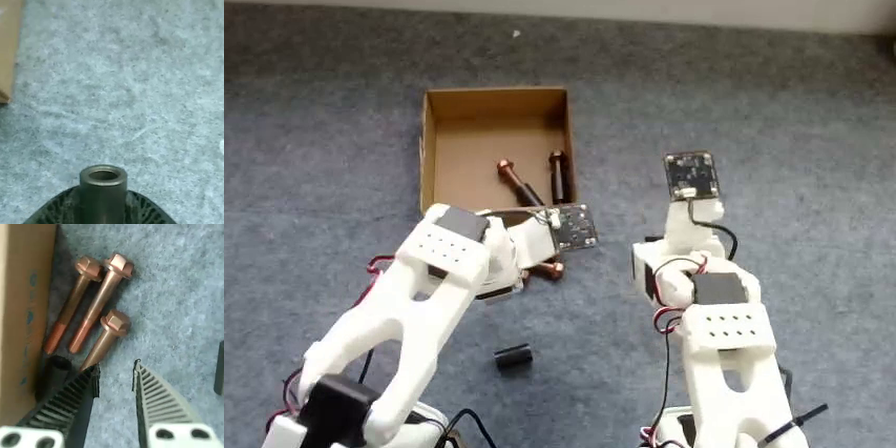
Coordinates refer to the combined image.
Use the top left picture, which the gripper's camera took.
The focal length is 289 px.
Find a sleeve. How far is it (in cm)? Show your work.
Pixel: (103, 218)
Edges: (82, 213), (124, 213)
Size in pixels = 124 − 82 = 42 px
Physical size ≈ 1.6 cm
Depth = focal length × physical size / size in pixels = 289 × 1.6 / 42 = 11.0 cm
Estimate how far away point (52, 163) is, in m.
0.179
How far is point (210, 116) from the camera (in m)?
0.184
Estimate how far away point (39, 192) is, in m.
0.177
